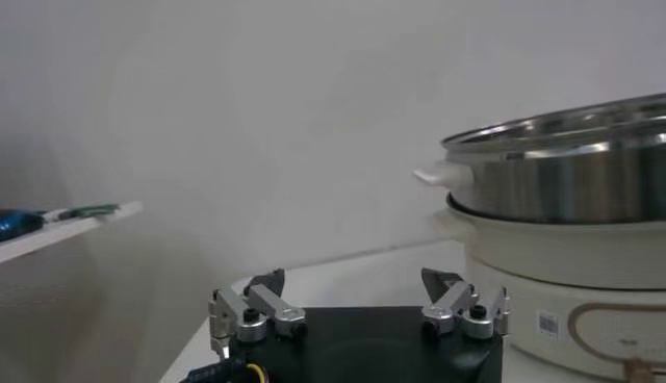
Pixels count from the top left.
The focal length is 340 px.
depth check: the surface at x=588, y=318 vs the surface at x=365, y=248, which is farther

the surface at x=365, y=248

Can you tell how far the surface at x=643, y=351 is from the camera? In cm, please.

26.0 cm

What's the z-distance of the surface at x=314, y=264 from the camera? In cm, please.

73.5 cm

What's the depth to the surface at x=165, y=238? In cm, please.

73.3 cm

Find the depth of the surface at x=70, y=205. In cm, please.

72.6 cm

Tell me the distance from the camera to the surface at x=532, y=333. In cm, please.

31.1 cm

